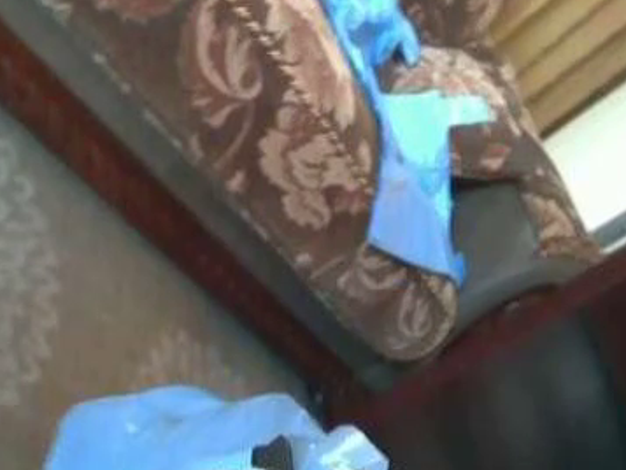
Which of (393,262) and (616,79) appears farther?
(616,79)

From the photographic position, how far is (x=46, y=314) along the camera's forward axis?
819 millimetres

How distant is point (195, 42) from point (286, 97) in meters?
0.149

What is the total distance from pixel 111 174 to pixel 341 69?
387 millimetres

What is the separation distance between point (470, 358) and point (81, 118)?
0.604 metres

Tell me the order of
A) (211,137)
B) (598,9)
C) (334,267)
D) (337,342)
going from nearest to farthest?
(211,137) < (334,267) < (337,342) < (598,9)

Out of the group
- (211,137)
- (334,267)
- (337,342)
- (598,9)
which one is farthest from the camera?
(598,9)

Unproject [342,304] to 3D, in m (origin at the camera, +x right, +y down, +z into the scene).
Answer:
(0.052, 0.097, 1.067)

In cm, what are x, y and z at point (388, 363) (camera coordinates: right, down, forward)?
(17.2, 22.6, 134.0)

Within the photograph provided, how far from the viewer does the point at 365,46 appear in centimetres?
127.6

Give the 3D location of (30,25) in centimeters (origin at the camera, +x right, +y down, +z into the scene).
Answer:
(-37.5, -20.9, 73.3)

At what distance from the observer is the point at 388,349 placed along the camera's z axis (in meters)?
1.193

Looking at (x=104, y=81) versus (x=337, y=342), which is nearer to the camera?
(x=104, y=81)

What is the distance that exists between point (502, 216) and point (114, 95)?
3.011 ft

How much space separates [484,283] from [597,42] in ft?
7.310

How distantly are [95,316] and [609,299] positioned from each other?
28.76 inches

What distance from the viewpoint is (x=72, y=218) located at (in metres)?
0.945

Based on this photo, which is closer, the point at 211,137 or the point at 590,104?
the point at 211,137

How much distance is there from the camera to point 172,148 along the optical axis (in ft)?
2.887

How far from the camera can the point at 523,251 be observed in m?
1.315

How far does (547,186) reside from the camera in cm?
144.6

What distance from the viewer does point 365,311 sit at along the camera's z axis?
3.611ft

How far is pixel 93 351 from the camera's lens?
2.871 ft
